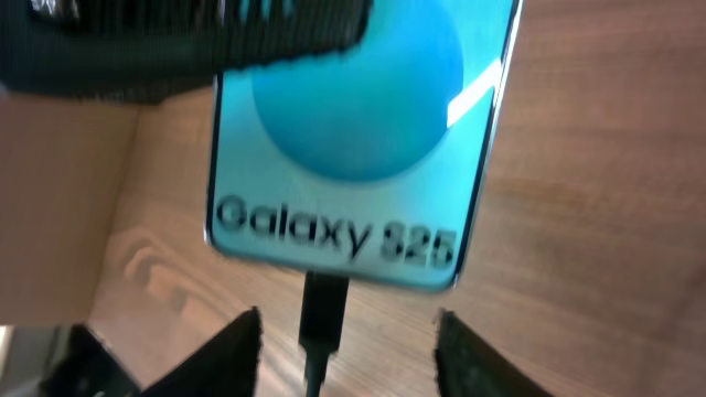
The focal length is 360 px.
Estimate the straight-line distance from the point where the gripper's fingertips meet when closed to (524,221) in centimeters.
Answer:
24.1

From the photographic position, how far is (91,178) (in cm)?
70.9

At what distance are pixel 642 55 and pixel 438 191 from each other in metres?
0.282

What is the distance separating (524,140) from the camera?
29.9 centimetres

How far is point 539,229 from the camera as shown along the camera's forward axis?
28.1 centimetres

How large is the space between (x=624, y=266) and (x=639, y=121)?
0.105m

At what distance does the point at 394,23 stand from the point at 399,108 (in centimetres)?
2.0

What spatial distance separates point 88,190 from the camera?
71.0 cm

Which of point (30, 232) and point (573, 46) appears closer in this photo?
point (573, 46)

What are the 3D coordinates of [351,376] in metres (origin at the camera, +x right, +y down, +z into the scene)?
(0.002, 0.180, 0.357)

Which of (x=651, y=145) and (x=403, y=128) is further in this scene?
(x=651, y=145)

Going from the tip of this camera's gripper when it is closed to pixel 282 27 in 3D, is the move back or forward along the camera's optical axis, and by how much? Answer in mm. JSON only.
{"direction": "back", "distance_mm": 17}

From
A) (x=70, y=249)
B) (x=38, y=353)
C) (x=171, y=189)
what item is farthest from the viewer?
(x=38, y=353)

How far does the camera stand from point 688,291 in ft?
0.743

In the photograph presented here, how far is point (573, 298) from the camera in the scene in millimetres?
261

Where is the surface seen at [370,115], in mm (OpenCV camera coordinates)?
(5, -20, 88)

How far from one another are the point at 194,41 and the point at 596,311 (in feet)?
0.970

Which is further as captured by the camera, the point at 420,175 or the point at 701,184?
the point at 701,184

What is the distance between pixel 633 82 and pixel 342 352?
344 mm

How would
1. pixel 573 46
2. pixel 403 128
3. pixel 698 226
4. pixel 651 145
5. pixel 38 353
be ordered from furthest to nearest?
pixel 38 353 > pixel 573 46 > pixel 651 145 > pixel 698 226 > pixel 403 128

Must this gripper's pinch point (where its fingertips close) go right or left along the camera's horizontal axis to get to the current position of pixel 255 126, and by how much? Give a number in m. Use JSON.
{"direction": "left", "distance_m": 0.024}

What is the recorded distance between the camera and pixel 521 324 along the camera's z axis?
277 mm

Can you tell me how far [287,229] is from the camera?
0.093 meters

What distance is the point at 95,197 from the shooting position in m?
0.720

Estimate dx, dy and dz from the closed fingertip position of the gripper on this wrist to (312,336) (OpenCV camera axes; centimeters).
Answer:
(-1.1, 0.6, 1.1)

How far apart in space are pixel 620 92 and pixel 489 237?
0.479 feet

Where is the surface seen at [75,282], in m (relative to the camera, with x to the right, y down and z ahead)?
(-0.554, 0.172, 0.716)
